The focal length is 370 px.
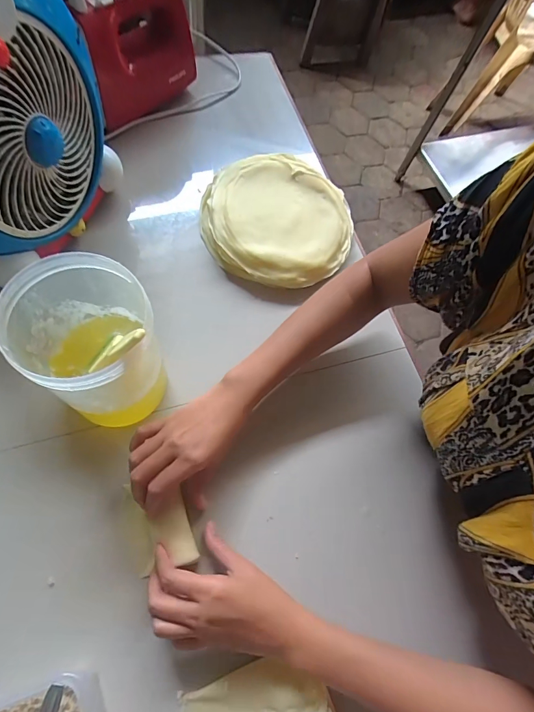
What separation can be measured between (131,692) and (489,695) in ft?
0.953

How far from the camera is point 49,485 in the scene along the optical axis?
1.218ft

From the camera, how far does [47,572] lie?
0.336 metres

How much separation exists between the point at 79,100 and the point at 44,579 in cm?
49.1

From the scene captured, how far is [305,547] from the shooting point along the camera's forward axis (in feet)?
1.241

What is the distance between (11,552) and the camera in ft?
1.113

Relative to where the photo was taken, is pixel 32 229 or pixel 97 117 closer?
pixel 32 229

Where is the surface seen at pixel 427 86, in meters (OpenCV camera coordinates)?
(0.820, -1.379, 1.995)

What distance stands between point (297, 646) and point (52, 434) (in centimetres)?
31.1

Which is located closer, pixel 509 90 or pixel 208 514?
pixel 208 514

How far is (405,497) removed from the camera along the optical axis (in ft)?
1.353

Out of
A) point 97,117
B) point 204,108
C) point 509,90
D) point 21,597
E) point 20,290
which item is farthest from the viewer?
point 509,90

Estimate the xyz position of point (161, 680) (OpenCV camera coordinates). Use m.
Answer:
(-0.095, 0.291, 0.314)

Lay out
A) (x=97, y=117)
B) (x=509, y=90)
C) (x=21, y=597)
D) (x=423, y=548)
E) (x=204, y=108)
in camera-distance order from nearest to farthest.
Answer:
(x=21, y=597) → (x=423, y=548) → (x=97, y=117) → (x=204, y=108) → (x=509, y=90)

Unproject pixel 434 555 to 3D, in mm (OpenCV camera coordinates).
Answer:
(181, 217, 393)

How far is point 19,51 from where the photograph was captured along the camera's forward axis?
1.065ft

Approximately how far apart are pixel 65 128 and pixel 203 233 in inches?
7.32

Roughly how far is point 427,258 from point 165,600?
1.185 ft

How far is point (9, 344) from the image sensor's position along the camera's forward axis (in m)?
0.270

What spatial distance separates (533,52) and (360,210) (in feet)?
3.103

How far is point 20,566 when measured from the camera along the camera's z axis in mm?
335

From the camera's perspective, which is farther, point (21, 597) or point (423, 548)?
point (423, 548)

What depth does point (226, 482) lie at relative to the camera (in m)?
0.385
